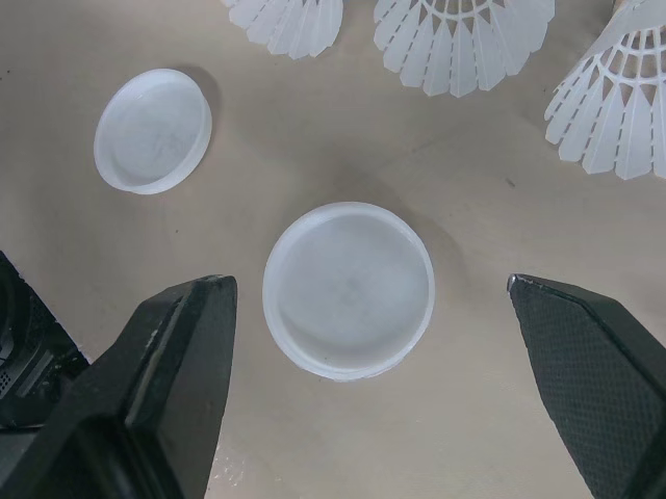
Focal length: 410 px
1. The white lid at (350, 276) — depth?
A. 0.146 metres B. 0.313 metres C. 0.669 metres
A
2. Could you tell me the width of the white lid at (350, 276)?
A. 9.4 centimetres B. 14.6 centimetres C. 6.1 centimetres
C
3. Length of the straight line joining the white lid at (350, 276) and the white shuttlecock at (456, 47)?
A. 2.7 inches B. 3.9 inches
B
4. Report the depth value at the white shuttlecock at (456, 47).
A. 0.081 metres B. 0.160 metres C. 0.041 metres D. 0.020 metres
B
